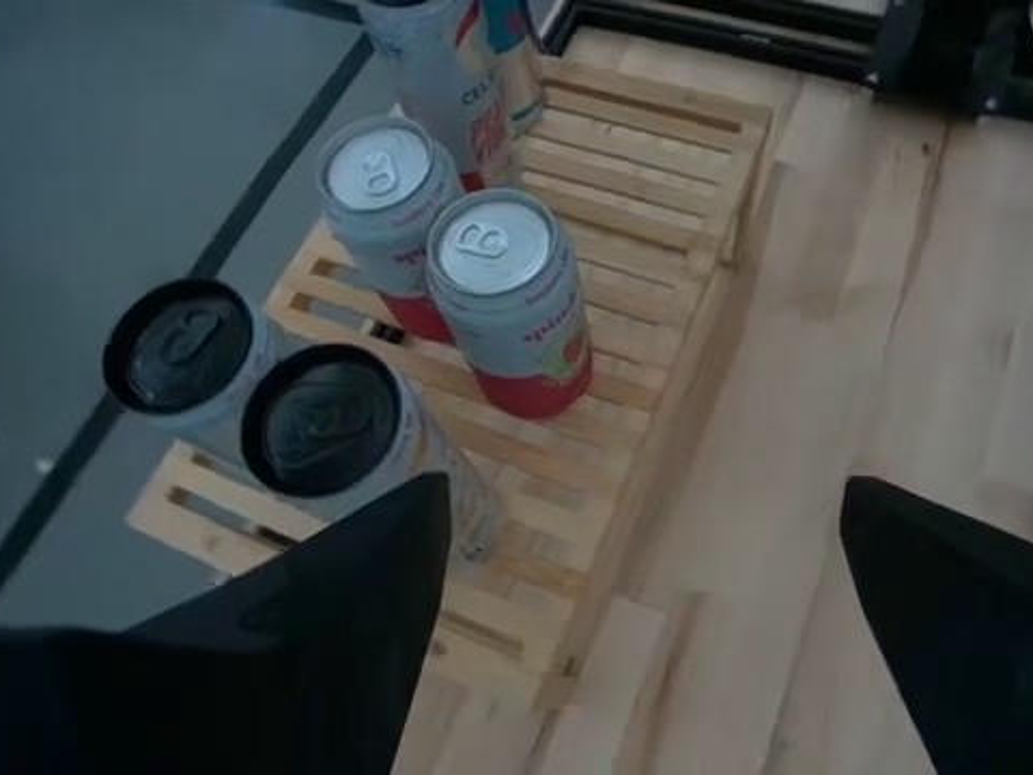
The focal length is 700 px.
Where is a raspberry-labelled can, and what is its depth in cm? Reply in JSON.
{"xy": [386, 171], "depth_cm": 31.2}
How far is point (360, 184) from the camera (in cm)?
31.2
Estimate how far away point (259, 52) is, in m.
2.00
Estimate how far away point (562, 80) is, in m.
0.48
